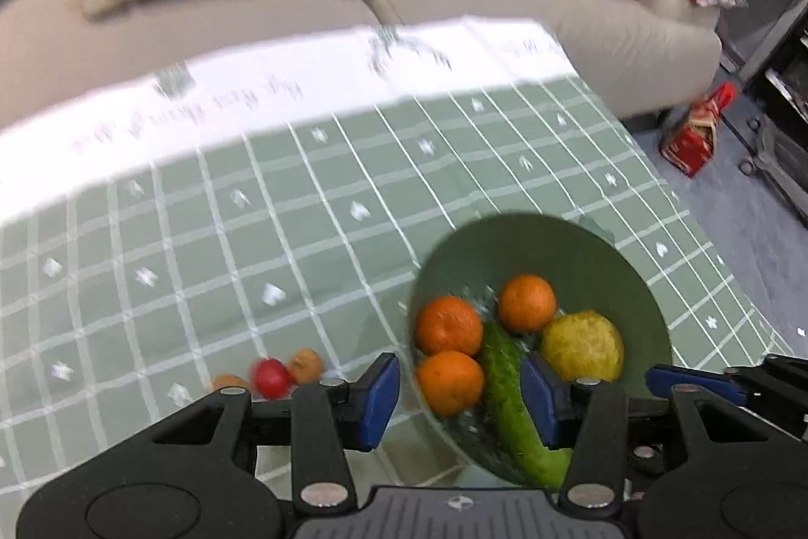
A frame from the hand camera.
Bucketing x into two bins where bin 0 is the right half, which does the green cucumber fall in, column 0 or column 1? Column 0
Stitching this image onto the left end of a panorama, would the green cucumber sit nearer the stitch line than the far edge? Yes
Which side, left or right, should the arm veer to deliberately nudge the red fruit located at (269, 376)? Left
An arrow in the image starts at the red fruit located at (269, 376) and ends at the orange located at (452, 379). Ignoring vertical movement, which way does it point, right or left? Right
